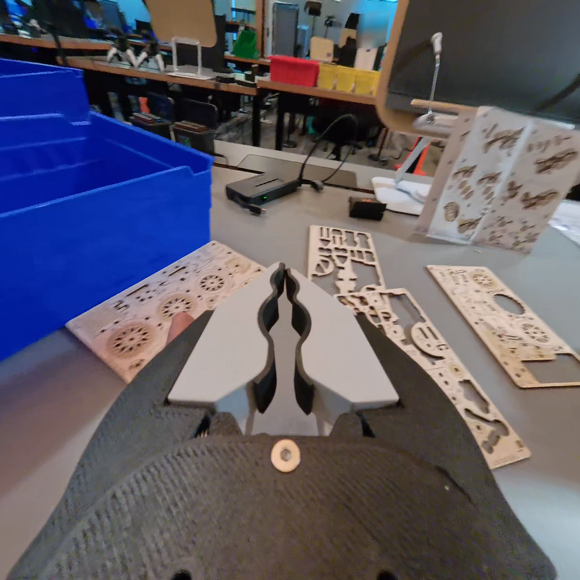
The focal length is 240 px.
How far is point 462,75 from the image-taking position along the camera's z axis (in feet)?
1.045

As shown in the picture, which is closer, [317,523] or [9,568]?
[317,523]

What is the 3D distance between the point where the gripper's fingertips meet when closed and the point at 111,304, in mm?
176

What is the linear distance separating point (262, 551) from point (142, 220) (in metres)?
0.232

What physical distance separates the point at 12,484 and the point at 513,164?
22.58 inches

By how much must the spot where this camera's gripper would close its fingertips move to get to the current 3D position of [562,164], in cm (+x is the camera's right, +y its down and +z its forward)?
(36.7, -15.4, 17.5)

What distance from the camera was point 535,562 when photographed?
0.134 feet

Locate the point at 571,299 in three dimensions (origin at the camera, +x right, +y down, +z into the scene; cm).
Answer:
(35.7, 1.2, 30.8)

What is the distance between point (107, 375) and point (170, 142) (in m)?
0.234

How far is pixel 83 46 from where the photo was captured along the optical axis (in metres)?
1.486

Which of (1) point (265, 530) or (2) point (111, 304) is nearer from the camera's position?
(1) point (265, 530)

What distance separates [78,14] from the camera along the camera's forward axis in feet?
6.314

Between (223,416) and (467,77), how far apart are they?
0.474 m

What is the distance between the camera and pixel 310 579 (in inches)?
1.44

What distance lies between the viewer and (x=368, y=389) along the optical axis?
0.221 ft

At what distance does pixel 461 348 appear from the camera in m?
0.235

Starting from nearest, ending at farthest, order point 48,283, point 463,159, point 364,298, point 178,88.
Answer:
point 48,283, point 364,298, point 463,159, point 178,88

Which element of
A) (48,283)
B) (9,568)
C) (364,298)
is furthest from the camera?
(364,298)

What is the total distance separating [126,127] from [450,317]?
42.1 cm

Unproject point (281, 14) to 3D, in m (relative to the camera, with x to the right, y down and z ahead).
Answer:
(-0.070, -2.166, 1.914)

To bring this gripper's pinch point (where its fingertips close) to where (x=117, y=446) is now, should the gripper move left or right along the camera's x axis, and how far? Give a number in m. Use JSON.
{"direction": "left", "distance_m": 0.039}

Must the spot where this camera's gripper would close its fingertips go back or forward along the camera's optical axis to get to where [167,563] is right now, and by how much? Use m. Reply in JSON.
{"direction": "back", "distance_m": 0.115}

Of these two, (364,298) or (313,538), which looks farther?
(364,298)

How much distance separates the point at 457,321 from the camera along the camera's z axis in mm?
260

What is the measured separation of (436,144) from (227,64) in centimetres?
351.1

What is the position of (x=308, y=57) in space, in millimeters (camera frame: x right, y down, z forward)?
(257, -3259, 3416)

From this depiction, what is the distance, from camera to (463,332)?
25.0 cm
